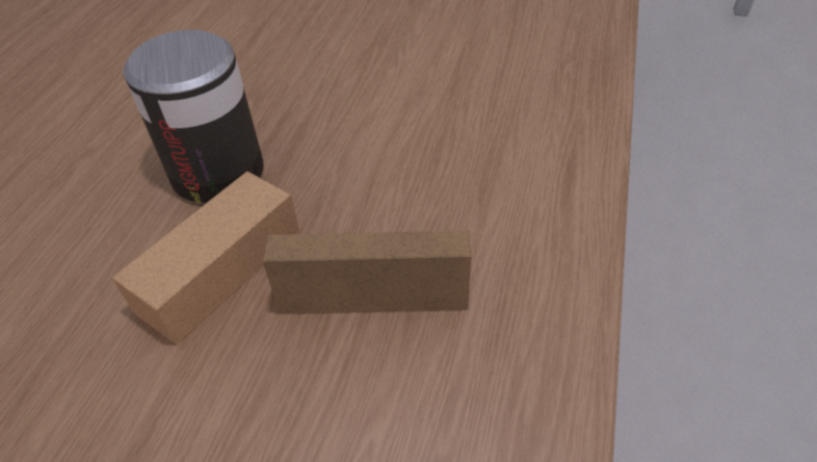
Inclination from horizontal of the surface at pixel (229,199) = 0°
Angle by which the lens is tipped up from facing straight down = 42°
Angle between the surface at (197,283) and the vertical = 1°
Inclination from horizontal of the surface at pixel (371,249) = 0°
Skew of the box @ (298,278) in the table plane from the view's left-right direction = 0°
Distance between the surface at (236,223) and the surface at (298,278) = 6.5 cm
